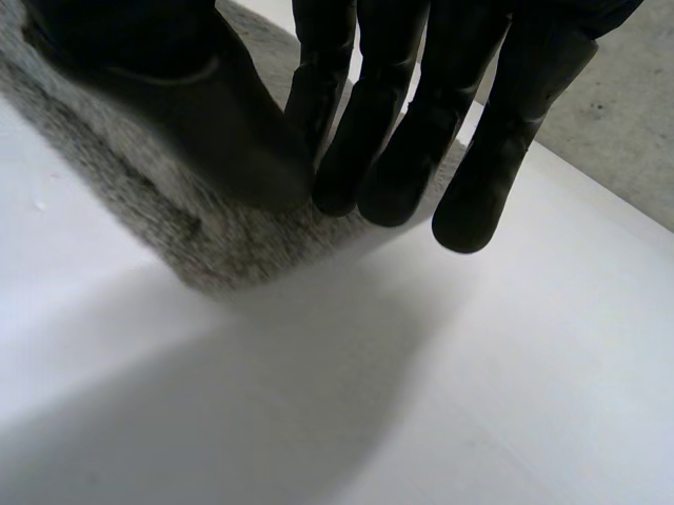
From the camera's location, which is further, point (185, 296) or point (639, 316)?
point (639, 316)

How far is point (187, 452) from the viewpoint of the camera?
97 mm

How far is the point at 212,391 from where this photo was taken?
4.37 inches

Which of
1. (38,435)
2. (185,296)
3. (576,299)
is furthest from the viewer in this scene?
(576,299)

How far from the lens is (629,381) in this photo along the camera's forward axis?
203 mm

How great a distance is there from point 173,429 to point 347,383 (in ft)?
0.176

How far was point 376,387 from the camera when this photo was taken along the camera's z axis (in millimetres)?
135

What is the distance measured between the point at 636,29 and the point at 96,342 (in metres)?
0.652

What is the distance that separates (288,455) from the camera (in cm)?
10.7

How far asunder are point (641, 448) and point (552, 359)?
0.046 m

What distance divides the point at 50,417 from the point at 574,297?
10.23 inches

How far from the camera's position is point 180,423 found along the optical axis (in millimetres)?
102

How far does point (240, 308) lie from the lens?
0.134 m

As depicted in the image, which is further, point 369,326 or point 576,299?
point 576,299

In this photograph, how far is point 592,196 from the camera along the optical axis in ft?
1.589

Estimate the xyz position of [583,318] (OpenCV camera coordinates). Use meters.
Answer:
(0.141, 0.039, 0.232)

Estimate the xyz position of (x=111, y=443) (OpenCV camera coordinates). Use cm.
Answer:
(-5.0, 4.4, 9.3)

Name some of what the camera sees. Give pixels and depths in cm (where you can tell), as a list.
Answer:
- bench (420, 400): 14.0 cm
- towel (179, 209)
